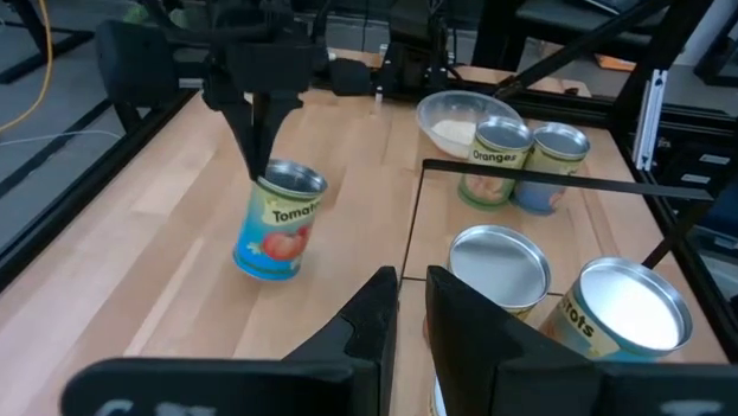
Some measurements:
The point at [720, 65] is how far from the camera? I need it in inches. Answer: 106.1
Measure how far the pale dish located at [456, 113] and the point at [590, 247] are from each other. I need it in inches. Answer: 11.2
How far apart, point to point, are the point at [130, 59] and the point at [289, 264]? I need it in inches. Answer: 8.0
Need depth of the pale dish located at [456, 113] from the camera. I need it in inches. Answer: 24.3
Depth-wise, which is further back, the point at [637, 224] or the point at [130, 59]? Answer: point at [637, 224]
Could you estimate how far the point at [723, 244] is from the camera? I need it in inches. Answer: 37.7
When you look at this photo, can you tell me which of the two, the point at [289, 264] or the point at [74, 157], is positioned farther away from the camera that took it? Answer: point at [74, 157]
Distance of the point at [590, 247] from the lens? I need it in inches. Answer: 18.2
